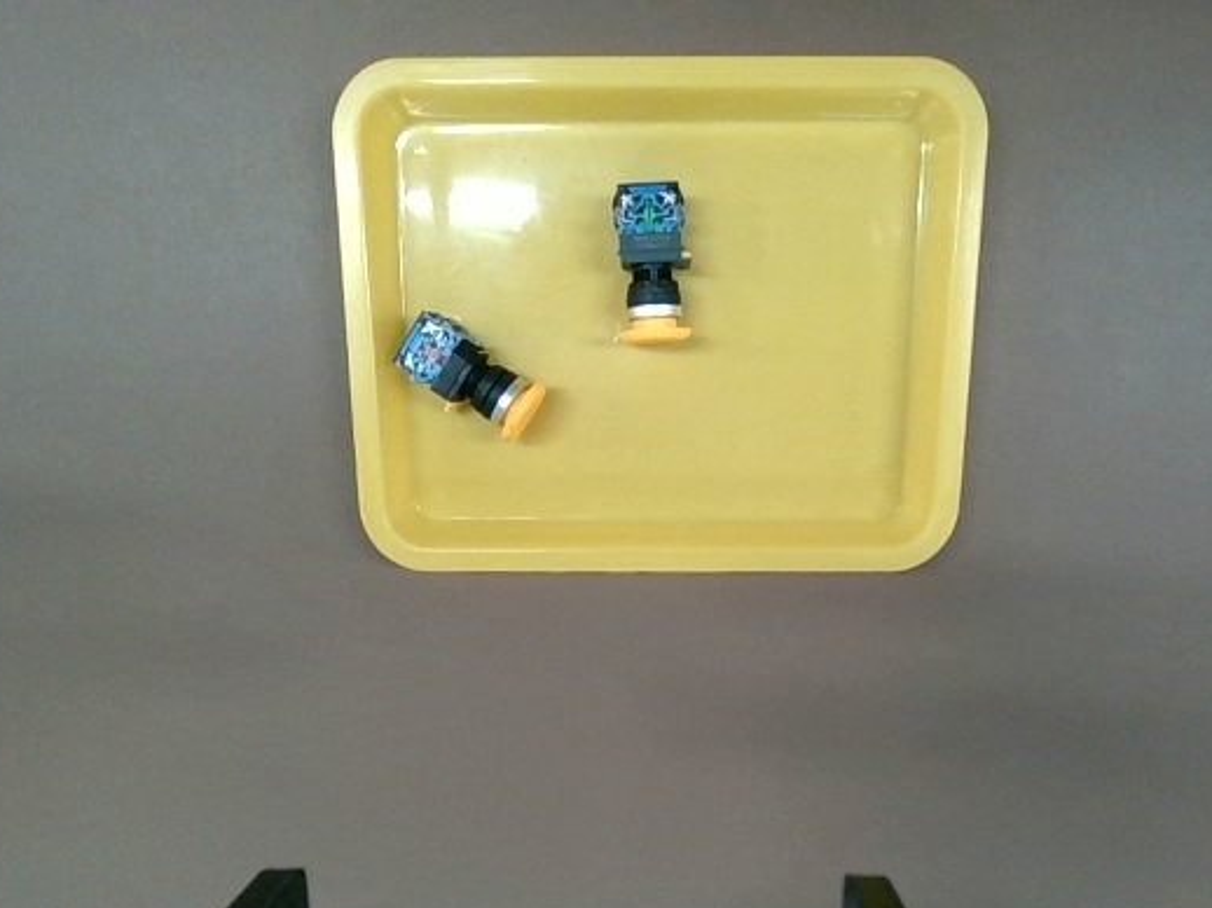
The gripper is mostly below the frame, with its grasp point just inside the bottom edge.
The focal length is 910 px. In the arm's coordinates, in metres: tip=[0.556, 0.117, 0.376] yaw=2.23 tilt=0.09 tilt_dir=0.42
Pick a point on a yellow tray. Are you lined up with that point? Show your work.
Yellow tray: pixel (792, 438)
Spot straight below the gripper: (633, 540)
Error right in the image ≈ 0.092 m
Error up in the image ≈ 0.055 m
Image right, in the arm's axes = (cos(yaw), sin(yaw)) = (cos(2.23), sin(2.23)) = (-0.612, 0.790)
Image up, in the arm's axes = (-sin(yaw), cos(yaw)) = (-0.790, -0.612)
Move = error right · image right + error up · image up = 0.092 · (-0.612, 0.790) + 0.055 · (-0.790, -0.612) = (-0.100, 0.039) m
Target = tip + move = (0.556, 0.117) + (-0.100, 0.039) = (0.456, 0.156) m
Distance to move = √((-0.100)² + 0.039²) = 0.107 m
Lined up (within 0.02 m)? 0.107 ≥ 0.02, so no
